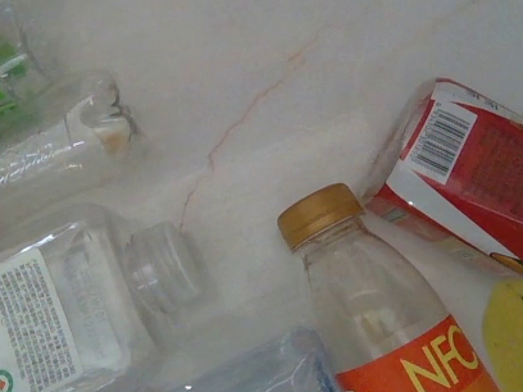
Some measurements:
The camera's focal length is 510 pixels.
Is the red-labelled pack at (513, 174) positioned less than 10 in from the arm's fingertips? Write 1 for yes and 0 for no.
1

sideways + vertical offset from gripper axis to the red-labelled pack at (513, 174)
4.6 in to the right, 1.6 in down

